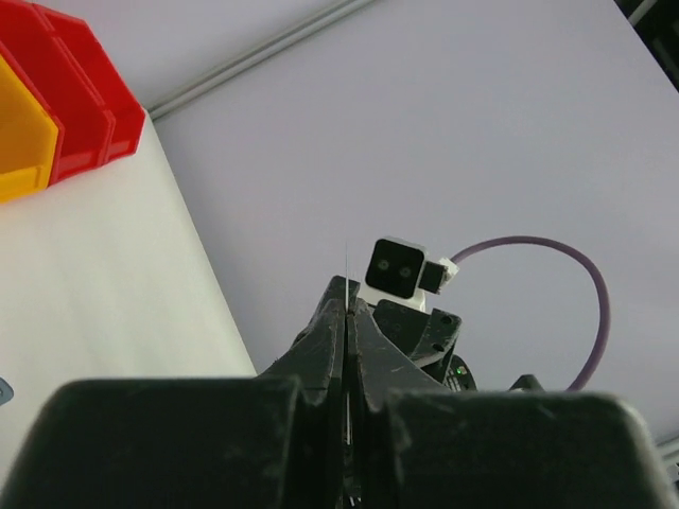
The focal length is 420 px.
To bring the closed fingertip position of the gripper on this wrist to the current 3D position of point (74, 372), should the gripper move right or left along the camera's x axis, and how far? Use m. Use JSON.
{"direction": "left", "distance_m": 0.250}

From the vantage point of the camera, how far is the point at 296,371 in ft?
0.271

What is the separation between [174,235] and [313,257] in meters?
0.261

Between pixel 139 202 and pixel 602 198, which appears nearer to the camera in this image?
pixel 139 202

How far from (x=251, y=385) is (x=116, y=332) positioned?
1.620 feet

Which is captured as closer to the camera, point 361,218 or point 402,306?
point 402,306

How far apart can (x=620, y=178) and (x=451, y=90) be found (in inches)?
14.00

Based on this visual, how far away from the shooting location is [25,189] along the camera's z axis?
38.6 cm

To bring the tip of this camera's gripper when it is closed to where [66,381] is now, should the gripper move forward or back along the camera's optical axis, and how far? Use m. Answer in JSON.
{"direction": "forward", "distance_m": 0.216}

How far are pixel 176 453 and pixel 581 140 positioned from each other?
2.968 feet

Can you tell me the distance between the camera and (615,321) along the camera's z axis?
29.01 inches

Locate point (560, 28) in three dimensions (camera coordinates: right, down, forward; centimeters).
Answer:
(42.5, -44.7, 80.6)

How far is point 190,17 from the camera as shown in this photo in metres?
0.712

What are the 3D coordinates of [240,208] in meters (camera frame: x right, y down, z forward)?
(-0.216, -0.097, 0.855)

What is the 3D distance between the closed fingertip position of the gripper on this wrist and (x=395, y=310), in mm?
158

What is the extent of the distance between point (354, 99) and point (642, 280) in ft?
2.098

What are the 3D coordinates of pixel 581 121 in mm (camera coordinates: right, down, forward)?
(450, -254, 779)

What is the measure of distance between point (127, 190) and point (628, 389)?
909mm

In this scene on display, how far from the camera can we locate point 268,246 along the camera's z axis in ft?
2.750

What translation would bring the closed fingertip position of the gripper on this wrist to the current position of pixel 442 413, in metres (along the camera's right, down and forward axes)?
(0.007, -0.007, -0.117)

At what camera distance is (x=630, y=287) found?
0.737 m

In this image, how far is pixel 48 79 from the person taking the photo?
0.478 m

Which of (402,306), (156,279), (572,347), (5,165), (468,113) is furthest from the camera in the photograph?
(468,113)

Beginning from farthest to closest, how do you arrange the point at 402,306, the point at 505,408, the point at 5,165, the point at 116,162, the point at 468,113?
the point at 468,113
the point at 116,162
the point at 5,165
the point at 402,306
the point at 505,408

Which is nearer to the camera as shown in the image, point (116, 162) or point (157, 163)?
point (116, 162)

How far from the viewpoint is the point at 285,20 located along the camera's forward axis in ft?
2.705

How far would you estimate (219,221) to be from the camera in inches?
33.77
